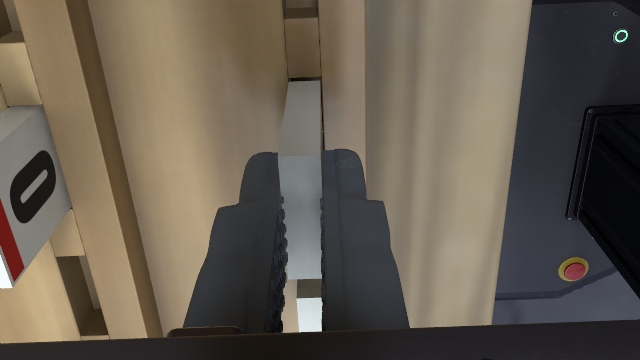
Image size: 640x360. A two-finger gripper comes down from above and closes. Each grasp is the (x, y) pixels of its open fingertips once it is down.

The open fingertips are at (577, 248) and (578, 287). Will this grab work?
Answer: Yes

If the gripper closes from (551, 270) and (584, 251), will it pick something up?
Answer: No

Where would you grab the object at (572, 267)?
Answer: [[556, 278], [590, 261]]

